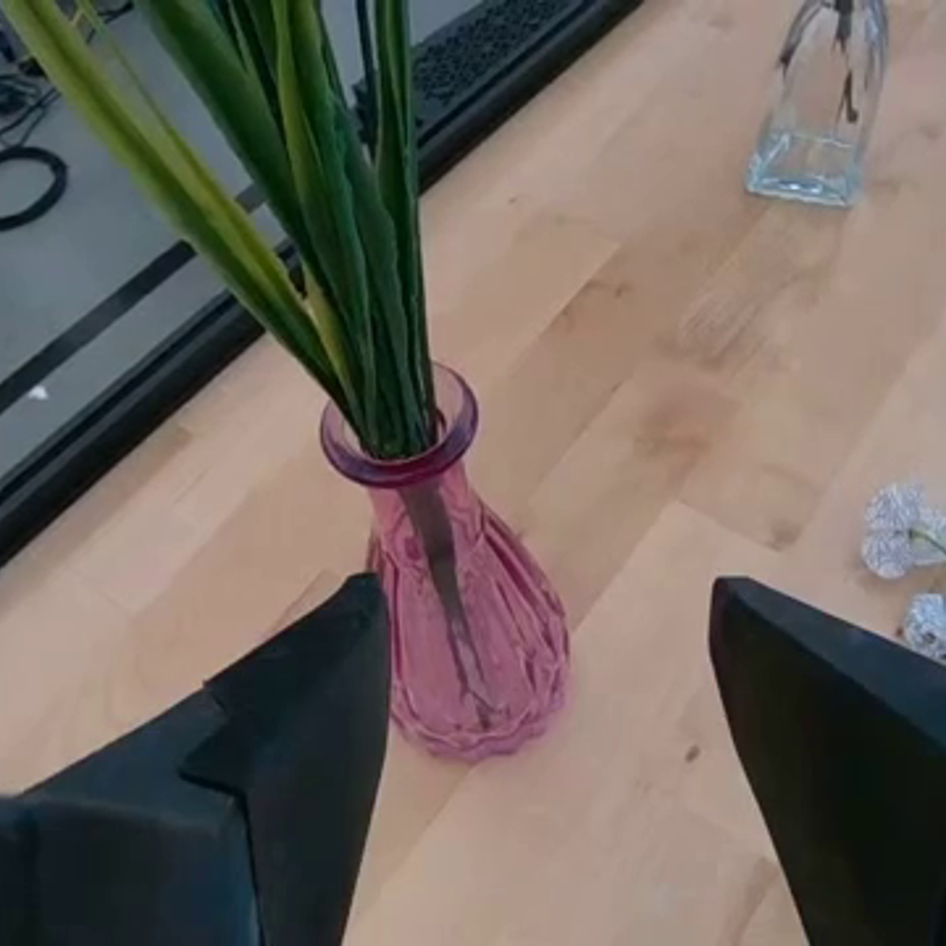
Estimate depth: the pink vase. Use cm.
About 24.1cm
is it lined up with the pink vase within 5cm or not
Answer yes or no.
No
